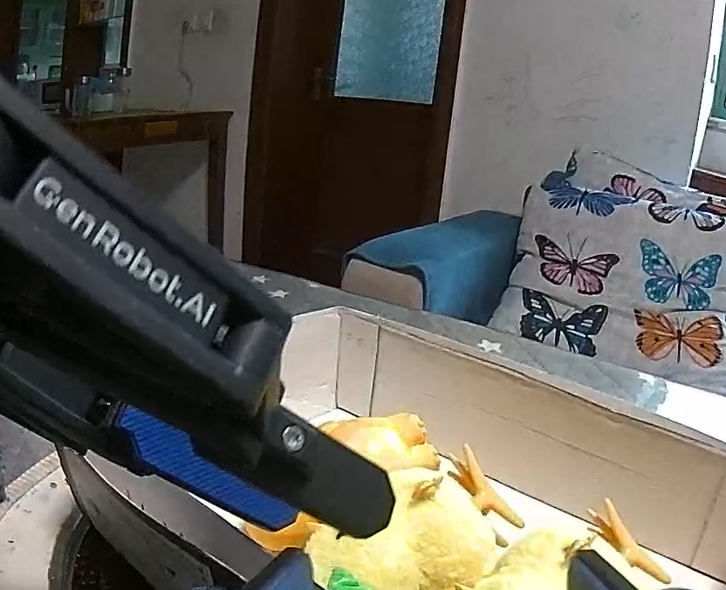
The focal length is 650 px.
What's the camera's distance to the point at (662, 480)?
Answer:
It's 27.7cm away.
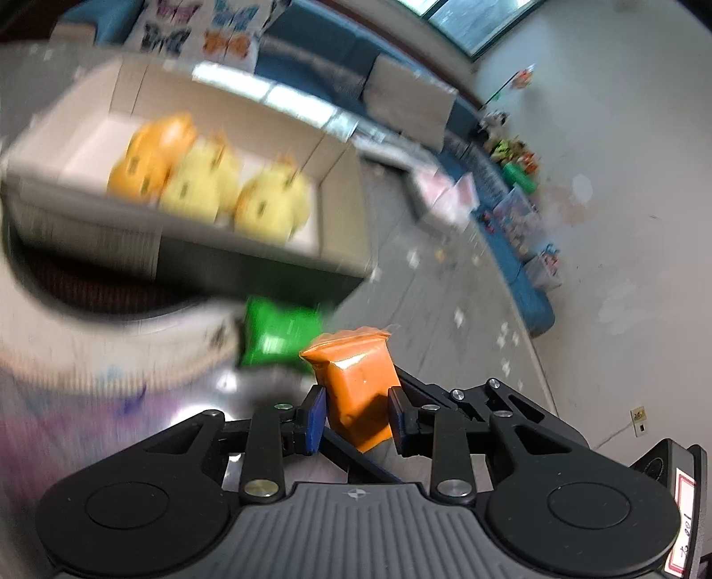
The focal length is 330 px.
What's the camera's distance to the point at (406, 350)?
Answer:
It's 32.4cm away.
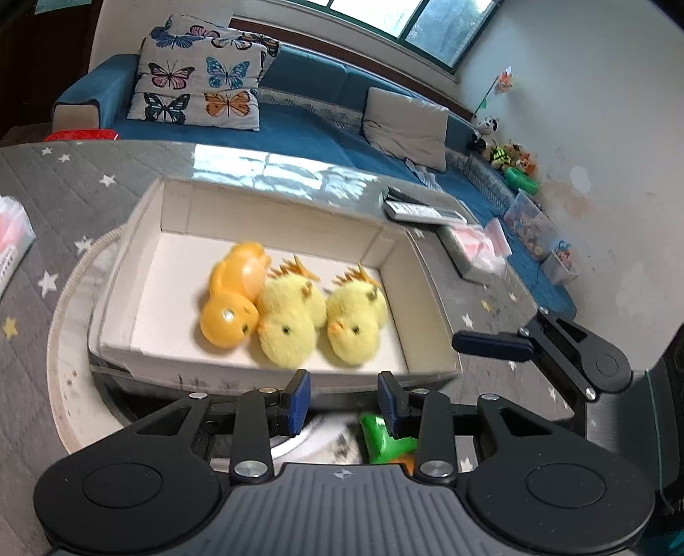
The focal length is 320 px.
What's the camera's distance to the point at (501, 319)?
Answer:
It's 47.4cm away.
